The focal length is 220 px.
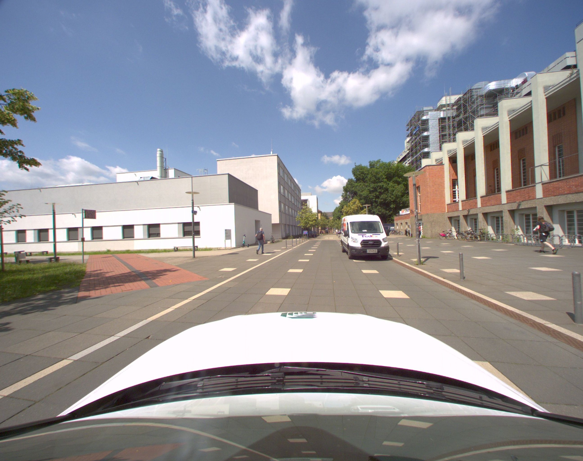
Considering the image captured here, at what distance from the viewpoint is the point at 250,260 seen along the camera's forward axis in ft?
37.1

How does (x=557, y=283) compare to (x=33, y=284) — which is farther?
(x=33, y=284)

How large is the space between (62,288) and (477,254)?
1689 cm

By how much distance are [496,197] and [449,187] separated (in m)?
8.05

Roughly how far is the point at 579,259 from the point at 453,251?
4704mm

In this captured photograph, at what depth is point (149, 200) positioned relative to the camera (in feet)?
84.8

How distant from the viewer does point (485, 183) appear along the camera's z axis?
2362cm

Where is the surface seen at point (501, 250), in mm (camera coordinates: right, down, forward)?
(11432, 1172, 12134)

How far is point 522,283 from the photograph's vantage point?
5616 mm

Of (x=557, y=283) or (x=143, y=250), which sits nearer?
(x=557, y=283)

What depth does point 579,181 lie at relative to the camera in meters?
12.6

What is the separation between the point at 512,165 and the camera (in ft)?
66.0

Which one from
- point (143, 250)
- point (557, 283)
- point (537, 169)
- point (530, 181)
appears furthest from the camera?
point (143, 250)

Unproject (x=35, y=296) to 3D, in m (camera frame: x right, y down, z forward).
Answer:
(-6.28, 1.60, 5.27)

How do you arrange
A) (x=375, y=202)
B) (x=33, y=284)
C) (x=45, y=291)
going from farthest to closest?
(x=375, y=202) → (x=33, y=284) → (x=45, y=291)

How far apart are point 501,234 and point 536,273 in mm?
13955

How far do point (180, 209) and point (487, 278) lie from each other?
24472 millimetres

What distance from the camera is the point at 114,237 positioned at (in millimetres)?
24171

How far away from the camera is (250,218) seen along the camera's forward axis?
26.7 meters

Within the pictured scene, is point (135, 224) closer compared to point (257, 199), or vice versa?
point (135, 224)

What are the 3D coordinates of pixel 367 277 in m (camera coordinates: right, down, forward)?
(2.22, 1.48, 6.70)

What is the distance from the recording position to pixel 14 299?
5.10 m

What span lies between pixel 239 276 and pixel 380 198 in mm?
54684
